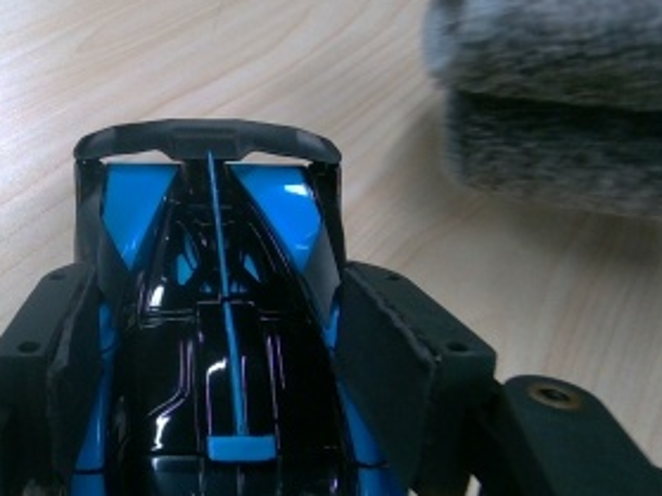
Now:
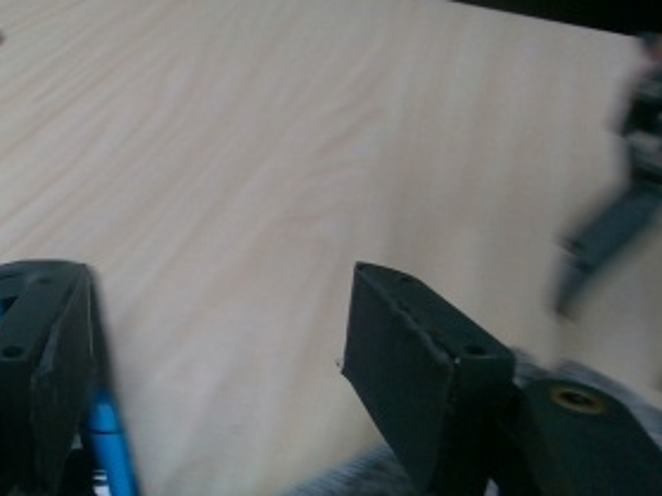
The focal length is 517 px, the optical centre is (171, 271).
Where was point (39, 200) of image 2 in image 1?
[224, 81]
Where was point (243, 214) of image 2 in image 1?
hidden
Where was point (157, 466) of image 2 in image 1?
hidden
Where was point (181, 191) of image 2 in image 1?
[395, 103]
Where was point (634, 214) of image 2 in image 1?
out of view
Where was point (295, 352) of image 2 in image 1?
[547, 317]
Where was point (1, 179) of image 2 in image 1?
[181, 50]
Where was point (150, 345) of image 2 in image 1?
hidden
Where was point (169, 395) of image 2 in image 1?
hidden
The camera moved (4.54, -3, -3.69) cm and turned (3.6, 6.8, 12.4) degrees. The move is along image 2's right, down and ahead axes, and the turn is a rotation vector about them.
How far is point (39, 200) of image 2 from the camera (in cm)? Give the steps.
Same point in image 1: (224, 81)
Lens distortion: small
Corrected for the turn = (224, 81) rotated by (-3.6, -6.8, -12.4) degrees = (125, 117)
Parallax in x = 125 − 39 = 86 px
Pixels from centre = 125 − 171 = -46 px
Depth = (focal length × move right − pixels from centre × move ahead) / parallax = (517 × 4.54 − (-46) × (-3.69)) / 86 = (2347.18 − 169.74) / 86 = 2177.44 / 86 = 25.3 cm
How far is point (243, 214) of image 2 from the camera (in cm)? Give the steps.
Same point in image 1: hidden, so can't triangulate
Depth by eye ≈ 24.7 cm
